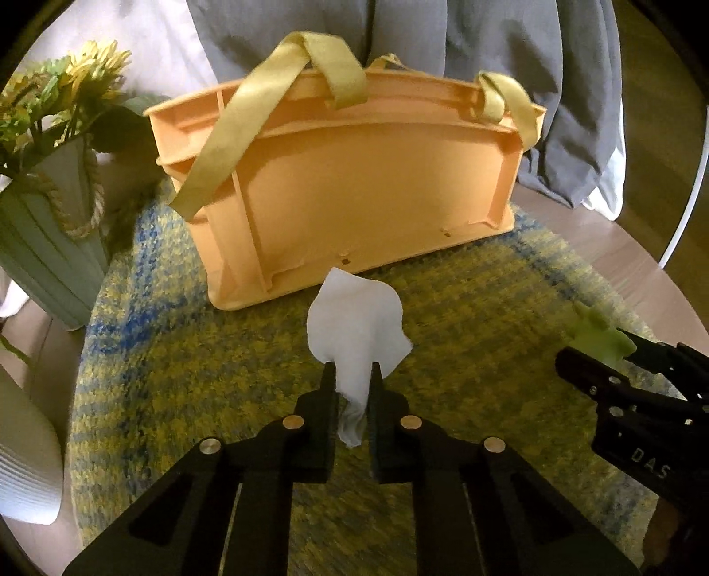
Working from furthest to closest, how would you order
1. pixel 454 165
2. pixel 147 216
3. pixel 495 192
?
1. pixel 147 216
2. pixel 495 192
3. pixel 454 165

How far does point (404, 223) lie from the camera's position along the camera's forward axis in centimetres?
19.5

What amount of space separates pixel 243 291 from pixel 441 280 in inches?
5.62

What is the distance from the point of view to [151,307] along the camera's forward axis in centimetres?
18.0

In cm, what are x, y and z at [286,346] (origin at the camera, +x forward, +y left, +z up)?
(16.0, 3.9, -2.8)

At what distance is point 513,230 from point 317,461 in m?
0.293

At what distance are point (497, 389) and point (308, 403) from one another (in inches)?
4.47

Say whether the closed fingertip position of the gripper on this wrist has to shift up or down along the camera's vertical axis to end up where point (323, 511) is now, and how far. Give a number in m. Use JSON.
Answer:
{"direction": "down", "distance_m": 0.062}

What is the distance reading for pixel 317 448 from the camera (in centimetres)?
6.8

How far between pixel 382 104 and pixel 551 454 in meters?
0.215

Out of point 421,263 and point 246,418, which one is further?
point 421,263

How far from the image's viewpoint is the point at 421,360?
0.153 metres

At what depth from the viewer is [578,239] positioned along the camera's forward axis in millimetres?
269

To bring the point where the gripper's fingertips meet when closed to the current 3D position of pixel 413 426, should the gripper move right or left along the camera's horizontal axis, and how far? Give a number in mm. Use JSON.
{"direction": "right", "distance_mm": 19}

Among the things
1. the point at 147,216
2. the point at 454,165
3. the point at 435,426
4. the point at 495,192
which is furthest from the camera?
the point at 147,216

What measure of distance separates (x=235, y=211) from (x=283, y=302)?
73mm

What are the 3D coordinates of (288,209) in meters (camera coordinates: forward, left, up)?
(0.150, 0.037, 0.053)

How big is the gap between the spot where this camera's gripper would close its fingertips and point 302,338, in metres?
0.047

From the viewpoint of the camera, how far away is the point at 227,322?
0.171m

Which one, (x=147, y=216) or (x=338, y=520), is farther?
(x=147, y=216)

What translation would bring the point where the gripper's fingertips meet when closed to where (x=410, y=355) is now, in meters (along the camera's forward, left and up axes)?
(0.025, -0.035, 0.003)

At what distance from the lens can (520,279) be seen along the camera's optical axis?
202 mm

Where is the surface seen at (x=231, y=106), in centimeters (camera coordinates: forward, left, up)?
(8.2, 4.9, 7.9)

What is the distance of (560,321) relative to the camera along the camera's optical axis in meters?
0.169

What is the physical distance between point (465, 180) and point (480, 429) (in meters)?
0.176

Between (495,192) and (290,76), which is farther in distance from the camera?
(495,192)

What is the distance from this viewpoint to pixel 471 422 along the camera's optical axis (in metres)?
0.126
